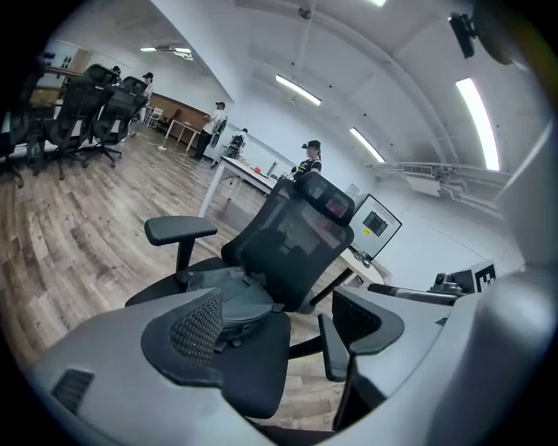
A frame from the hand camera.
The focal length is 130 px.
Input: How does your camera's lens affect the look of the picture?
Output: Wide fisheye distortion with dark corners
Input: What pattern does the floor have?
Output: Wood-grain planks
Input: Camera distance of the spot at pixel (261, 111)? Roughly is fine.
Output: Depth: 3.6 m.
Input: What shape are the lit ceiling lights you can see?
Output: They are long, narrow strips.
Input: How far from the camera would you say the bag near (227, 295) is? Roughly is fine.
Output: It's about 0.4 m away.
